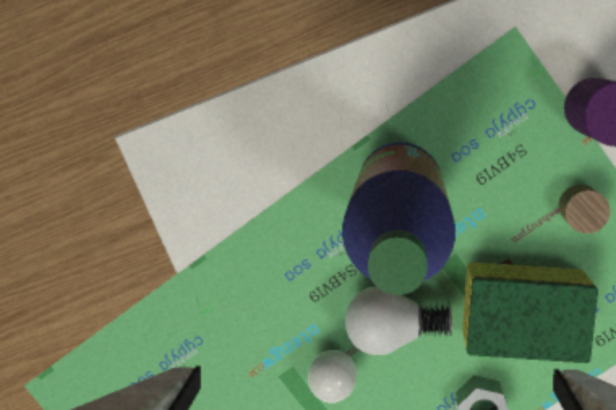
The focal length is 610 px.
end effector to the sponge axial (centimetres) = 31.3
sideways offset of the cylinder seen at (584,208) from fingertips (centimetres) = 15.7 right
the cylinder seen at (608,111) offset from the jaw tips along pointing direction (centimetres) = 28.6
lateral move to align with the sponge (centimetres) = 11.3 right
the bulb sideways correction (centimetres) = 0.9 right
